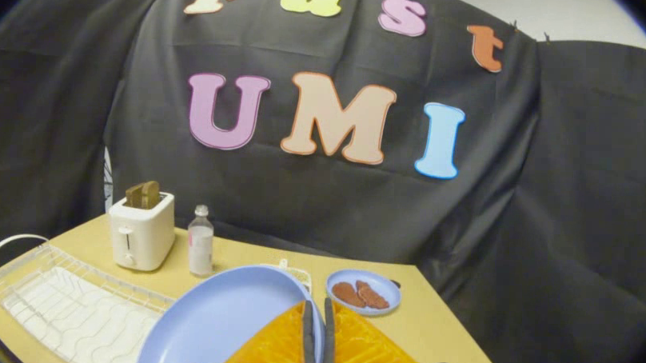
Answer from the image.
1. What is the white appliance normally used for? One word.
Toasting
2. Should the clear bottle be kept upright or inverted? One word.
Upright
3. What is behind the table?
A black cloth backdrop with colorful letters on it hangs behind the table.
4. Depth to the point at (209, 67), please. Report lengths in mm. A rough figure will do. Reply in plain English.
The camera is 789 millimetres from the point at (209, 67).
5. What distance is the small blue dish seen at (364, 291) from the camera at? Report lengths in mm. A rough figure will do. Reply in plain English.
It's about 570 millimetres away.
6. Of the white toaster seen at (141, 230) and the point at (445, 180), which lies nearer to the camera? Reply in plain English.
The white toaster seen at (141, 230), it seems.
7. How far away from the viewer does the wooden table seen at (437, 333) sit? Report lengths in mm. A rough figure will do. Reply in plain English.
Maybe 442 millimetres.
